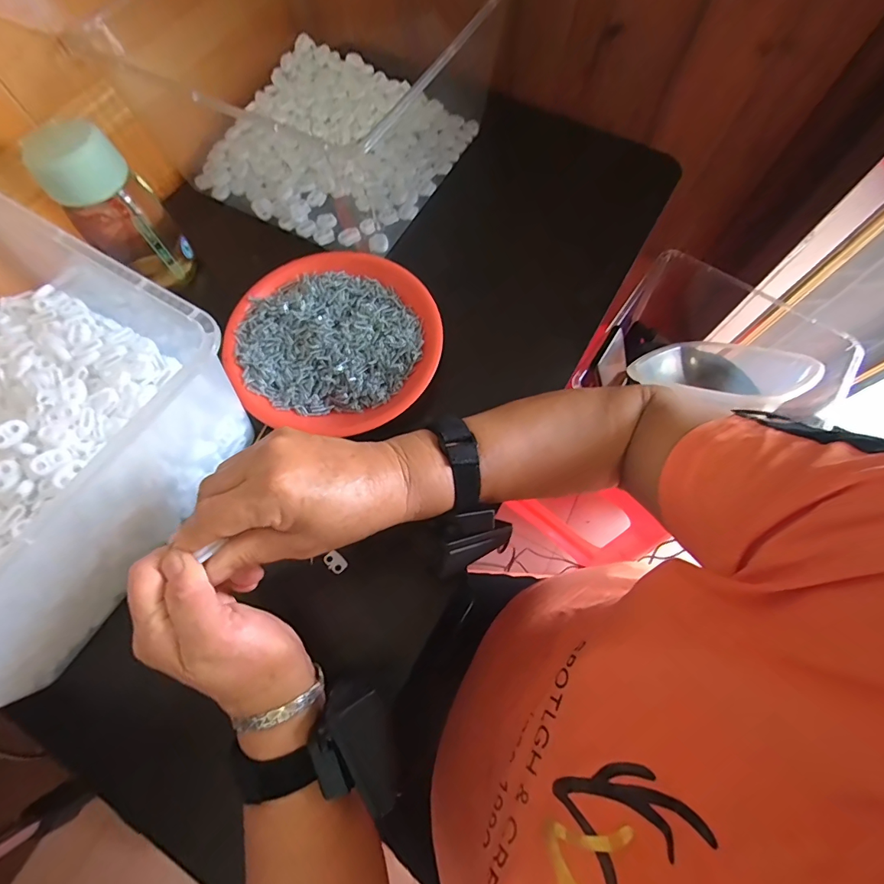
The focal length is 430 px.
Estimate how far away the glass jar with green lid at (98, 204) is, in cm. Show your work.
Opposite edges: (42, 126), (181, 286)
Actual span ≈ 19.4 cm
Span in pixels = √((181 - 42)² + (286 - 126)²) = 212 px
Depth = focal length · actual span / span in pixels = 430 · 19.4 / 212 = 39.3 cm
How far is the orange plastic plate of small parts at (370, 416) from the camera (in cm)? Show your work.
Opposite edges: (222, 344), (443, 344)
Actual span ≈ 20.9 cm
Span in pixels = 443 - 222 = 221 px
Depth = focal length · actual span / span in pixels = 430 · 20.9 / 221 = 40.7 cm
